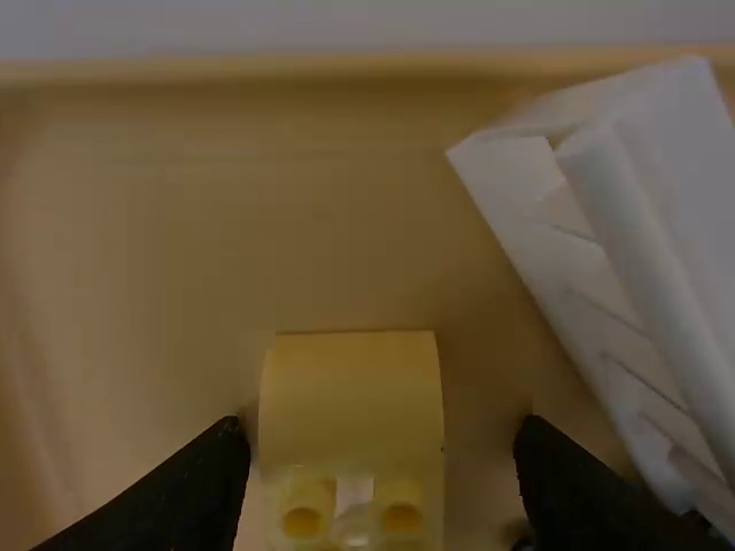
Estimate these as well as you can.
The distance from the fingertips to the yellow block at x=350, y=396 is 2.2 cm.
